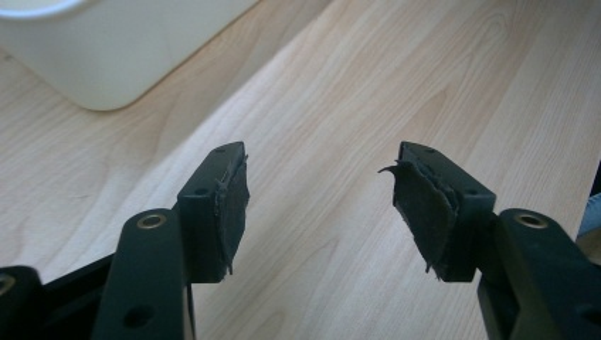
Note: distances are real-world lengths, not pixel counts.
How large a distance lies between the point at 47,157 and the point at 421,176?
19.5 centimetres

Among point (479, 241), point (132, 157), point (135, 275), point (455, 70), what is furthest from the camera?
point (455, 70)

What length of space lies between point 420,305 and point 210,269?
0.436 ft

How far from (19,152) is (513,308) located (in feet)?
0.759

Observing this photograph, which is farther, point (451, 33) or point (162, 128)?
point (451, 33)

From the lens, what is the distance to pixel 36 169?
0.551 ft

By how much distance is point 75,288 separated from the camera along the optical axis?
66 millimetres

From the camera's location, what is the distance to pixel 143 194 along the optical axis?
171mm

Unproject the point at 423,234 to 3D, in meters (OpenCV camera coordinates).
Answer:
(0.036, 0.019, 0.091)

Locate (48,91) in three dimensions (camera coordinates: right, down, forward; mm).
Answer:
(-154, -48, 186)

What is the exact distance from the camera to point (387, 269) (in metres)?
0.173

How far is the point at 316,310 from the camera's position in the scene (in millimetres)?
160

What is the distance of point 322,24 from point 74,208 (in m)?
0.208

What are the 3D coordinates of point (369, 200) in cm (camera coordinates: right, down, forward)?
(4.2, 1.8, 18.8)

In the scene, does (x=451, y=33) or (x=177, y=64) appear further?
(x=451, y=33)

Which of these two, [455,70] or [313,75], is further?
[455,70]

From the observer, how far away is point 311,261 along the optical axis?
0.169 meters

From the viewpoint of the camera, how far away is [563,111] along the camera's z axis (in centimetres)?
24.1

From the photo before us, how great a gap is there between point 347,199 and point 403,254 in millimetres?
45

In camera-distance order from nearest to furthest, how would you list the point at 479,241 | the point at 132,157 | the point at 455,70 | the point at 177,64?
the point at 479,241, the point at 132,157, the point at 177,64, the point at 455,70

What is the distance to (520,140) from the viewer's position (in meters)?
0.223

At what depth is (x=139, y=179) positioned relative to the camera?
0.174 meters

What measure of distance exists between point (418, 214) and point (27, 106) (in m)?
0.222
